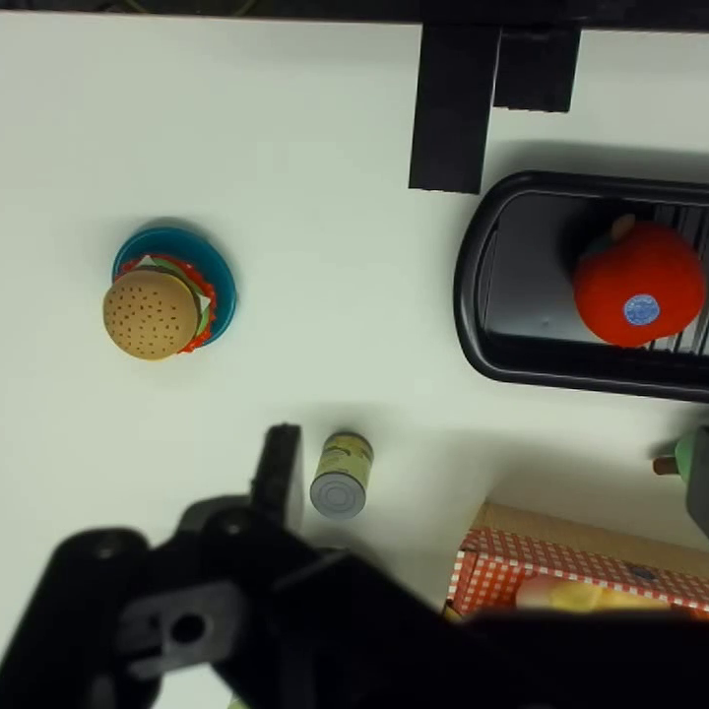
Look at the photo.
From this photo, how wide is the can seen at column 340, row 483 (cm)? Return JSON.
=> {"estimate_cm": 4.0}
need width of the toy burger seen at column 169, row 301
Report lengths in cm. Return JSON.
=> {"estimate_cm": 9.6}
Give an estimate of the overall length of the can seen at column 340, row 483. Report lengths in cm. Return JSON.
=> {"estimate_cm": 7.3}
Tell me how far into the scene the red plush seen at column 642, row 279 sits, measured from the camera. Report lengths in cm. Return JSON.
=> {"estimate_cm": 44.4}
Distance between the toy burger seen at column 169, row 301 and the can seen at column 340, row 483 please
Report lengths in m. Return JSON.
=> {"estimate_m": 0.184}
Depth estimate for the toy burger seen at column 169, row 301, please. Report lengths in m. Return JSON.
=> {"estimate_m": 0.506}
